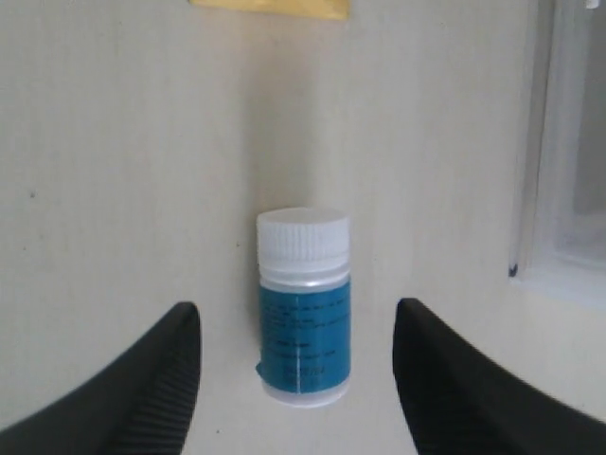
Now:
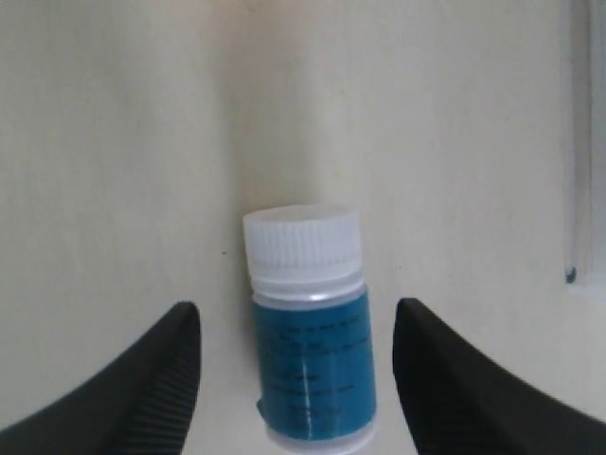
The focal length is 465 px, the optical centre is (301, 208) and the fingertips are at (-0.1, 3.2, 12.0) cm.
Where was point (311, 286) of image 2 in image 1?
[309, 275]
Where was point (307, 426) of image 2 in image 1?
[296, 382]
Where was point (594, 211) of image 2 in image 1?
[537, 219]
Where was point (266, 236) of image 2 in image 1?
[276, 234]
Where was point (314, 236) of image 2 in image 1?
[315, 236]
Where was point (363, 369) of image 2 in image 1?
[342, 338]
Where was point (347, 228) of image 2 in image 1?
[341, 230]
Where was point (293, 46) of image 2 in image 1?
[306, 75]
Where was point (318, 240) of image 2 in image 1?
[318, 239]
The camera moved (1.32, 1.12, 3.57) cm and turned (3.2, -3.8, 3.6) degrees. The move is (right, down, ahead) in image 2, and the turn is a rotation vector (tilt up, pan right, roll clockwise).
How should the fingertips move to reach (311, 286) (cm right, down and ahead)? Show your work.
In image 1: (309, 275)
Lens distortion: small
Without the rotation = (309, 275) rotated by (-3.2, 3.8, -3.6) degrees = (345, 300)
Parallax in x = 345 − 311 = 34 px
Pixels from centre = 345 − 301 = 44 px
Depth = (focal length × move right − pixels from centre × move ahead) / parallax = (465 × 1.32 − 44 × 3.57) / 34 = (613.8 − 157.08) / 34 = 456.72 / 34 = 13.4 cm
Right of the camera = (x − centre x) × depth / focal length = (311 − 301) × 13.4 / 465 = 0.3 cm
Down from the camera = (y − centre y) × depth / focal length = (286 − 208) × 13.4 / 465 = 2.2 cm
From the fingertips = (right, down, depth) − fingertips = (0.3, 2.2, 13.4) − (-0.1, 3.2, 12.0) = (0.4, -1.0, 1.4) cm
Between the fingers? no
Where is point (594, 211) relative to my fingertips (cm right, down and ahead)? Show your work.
In image 1: (537, 219)
Lens distortion: small
Without the rotation = (537, 219) rotated by (-3.2, 3.8, -3.6) degrees = (579, 229)
Parallax in y = 229 − 211 = 18 px
Pixels from centre = 229 − 208 = 21 px
Depth = (focal length × move down − pixels from centre × move ahead) / parallax = (465 × 1.12 − 21 × 3.57) / 18 = (520.8 − 74.97) / 18 = 445.83 / 18 = 24.8 cm
Right of the camera ≈ 15.4 cm
Down from the camera ≈ 0.2 cm
From the fingertips = (right, down, depth) − fingertips = (15.4, 0.2, 24.8) − (-0.1, 3.2, 12.0) = (15.5, -3.0, 12.8) cm
Between the fingers? no
